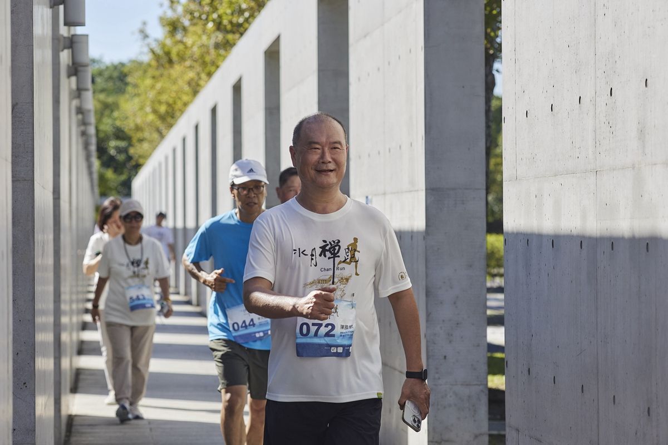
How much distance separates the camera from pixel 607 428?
4.29m

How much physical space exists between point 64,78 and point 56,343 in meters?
2.97

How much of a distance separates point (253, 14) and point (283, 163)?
17.9 metres

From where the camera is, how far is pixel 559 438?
4.77 metres

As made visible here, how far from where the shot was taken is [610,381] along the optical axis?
4262 mm

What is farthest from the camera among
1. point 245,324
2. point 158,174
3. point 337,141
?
point 158,174

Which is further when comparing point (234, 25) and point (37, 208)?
point (234, 25)

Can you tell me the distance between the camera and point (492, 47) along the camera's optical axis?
13.2 meters

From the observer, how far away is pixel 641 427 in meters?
3.99

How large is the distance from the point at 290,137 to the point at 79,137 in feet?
21.2

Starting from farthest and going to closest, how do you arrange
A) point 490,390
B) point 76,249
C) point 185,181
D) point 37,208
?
point 185,181
point 76,249
point 490,390
point 37,208

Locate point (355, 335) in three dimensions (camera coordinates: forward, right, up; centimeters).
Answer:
(426, 9, -46)

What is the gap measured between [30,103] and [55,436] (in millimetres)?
3149

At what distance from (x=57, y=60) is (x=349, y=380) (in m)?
4.77

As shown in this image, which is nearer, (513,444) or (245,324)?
(513,444)

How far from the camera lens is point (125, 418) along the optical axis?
31.2 feet

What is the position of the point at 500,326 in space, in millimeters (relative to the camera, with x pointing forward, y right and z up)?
(20094, 3233, -2013)

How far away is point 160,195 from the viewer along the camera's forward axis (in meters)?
40.8

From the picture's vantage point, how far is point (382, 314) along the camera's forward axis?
837cm

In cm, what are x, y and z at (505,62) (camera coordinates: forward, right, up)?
(551, 91, 85)

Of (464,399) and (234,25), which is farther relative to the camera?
(234,25)

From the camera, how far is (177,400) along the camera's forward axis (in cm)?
1086

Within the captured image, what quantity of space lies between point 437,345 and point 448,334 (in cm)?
12
